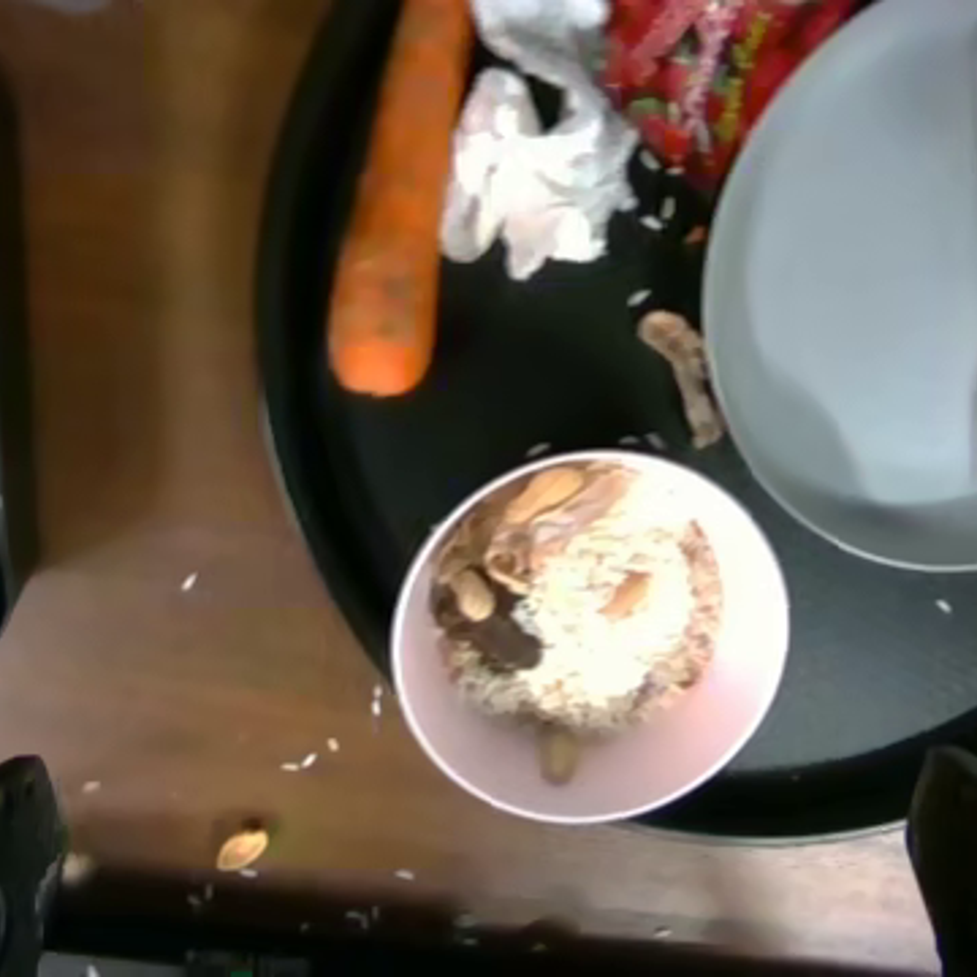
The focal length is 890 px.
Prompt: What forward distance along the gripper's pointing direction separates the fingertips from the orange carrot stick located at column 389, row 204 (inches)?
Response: 7.5

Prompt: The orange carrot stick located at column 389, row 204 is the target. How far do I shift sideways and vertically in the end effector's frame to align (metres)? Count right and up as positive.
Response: -0.029, 0.035

